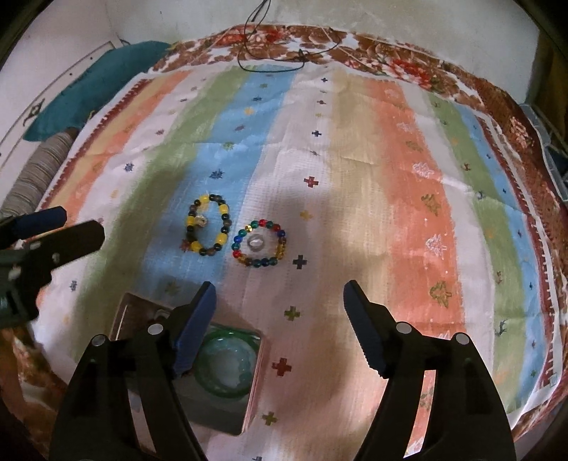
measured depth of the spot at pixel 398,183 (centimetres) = 28.7
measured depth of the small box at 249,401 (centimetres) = 15.7
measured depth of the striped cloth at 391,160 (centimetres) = 31.0
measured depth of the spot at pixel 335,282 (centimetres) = 22.6
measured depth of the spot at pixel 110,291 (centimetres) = 21.5
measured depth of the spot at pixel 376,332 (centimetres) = 7.5
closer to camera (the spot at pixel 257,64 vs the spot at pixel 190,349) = spot at pixel 190,349
